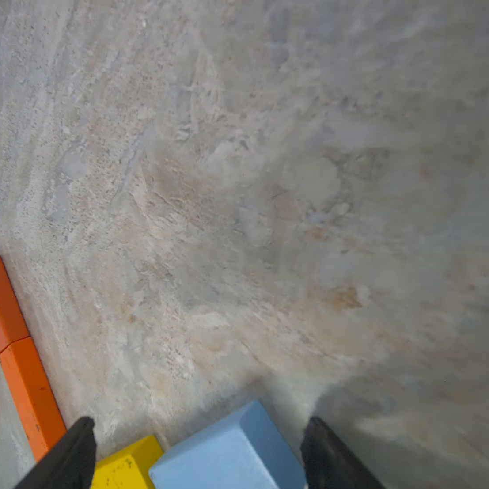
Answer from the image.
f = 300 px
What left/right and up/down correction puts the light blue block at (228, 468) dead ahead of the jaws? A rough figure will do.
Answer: Right: 8 millimetres, then down: 14 millimetres.
